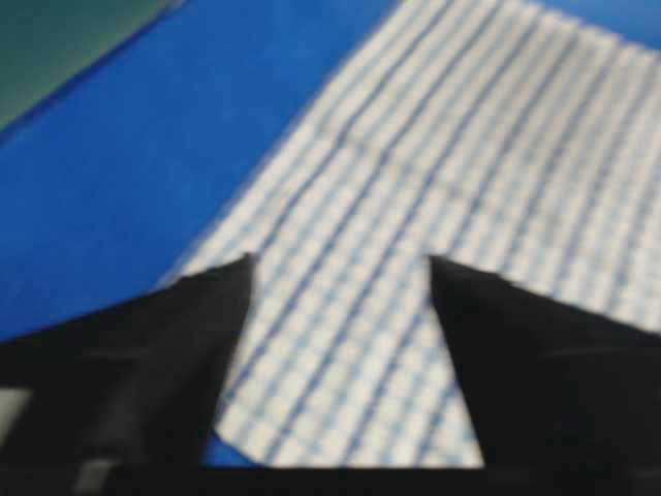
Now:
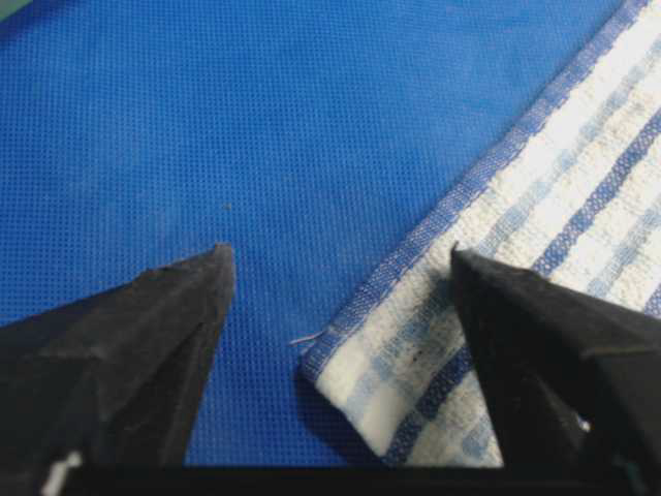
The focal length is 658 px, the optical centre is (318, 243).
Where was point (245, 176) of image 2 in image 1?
[68, 266]
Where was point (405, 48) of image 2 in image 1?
[154, 188]
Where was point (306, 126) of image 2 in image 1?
[100, 236]
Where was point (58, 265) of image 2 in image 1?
out of view
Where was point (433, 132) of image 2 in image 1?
[172, 229]
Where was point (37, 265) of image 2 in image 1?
out of view
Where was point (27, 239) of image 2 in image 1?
out of view
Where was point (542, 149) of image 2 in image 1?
[232, 228]
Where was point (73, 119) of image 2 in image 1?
out of view
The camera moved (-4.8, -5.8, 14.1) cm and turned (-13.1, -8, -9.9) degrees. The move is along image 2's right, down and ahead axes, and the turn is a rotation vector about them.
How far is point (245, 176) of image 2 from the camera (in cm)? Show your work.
Match in image 1: (68, 266)
Lens distortion: small
With the camera's turn undone = (68, 266) rotated by (13.1, 8, 9.9) degrees = (176, 81)
Shift in y = 81 - 176 = -95 px
Pixels from centre = 81 - 243 = -162 px
Depth = (focal length · move down - pixels from centre · move ahead) / shift = (658 · (-5.8) - (-162) · 14.1) / (-95) = (-3816.4 - (-2284.2)) / (-95) = -1532.2 / (-95) = 16.1 cm
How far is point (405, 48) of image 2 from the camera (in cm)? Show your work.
Match in image 1: (154, 188)
Lens distortion: small
With the camera's turn undone = (154, 188) rotated by (13.1, 8, 9.9) degrees = (268, 14)
Shift in x = 268 - 405 = -137 px
Pixels from centre = 268 - 318 = -50 px
Depth = (focal length · move right - pixels from centre · move ahead) / shift = (658 · (-4.8) - (-50) · 14.1) / (-137) = (-3158.4 - (-705)) / (-137) = -2453.4 / (-137) = 17.9 cm
